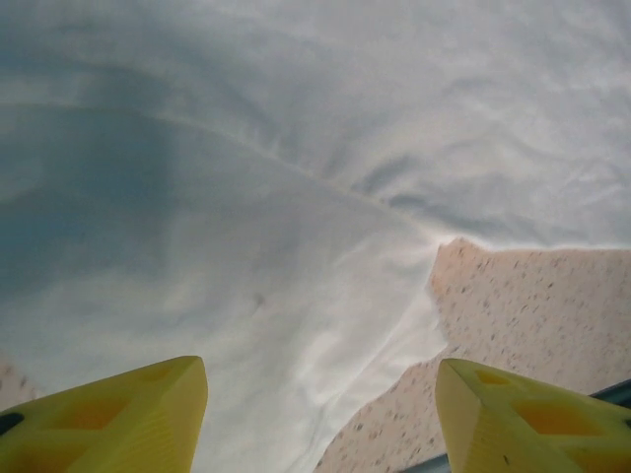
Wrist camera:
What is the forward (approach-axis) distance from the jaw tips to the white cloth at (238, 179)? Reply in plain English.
The forward distance from the fingertips along the tool axis to the white cloth at (238, 179) is 75 mm.
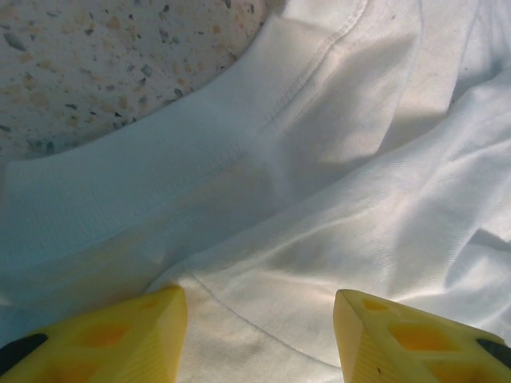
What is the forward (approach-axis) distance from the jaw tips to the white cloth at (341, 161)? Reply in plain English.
The forward distance from the fingertips along the tool axis to the white cloth at (341, 161) is 48 mm.
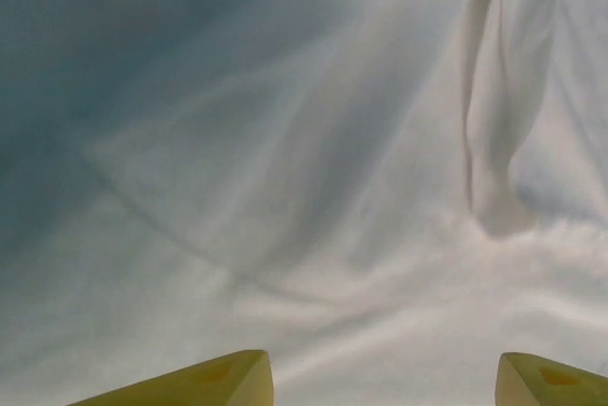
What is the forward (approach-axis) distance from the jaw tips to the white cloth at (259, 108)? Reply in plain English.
The forward distance from the fingertips along the tool axis to the white cloth at (259, 108) is 74 mm.
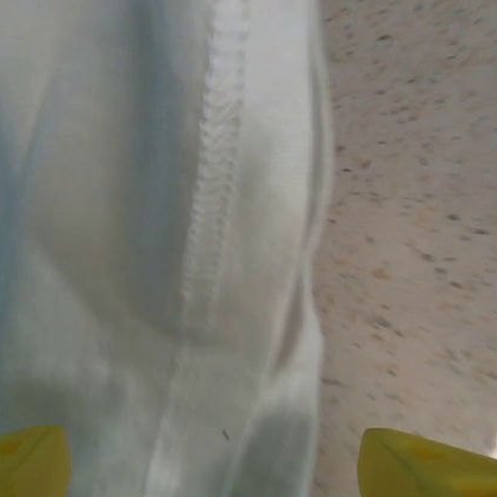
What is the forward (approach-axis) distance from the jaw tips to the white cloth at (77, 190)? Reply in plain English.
The forward distance from the fingertips along the tool axis to the white cloth at (77, 190) is 97 mm.
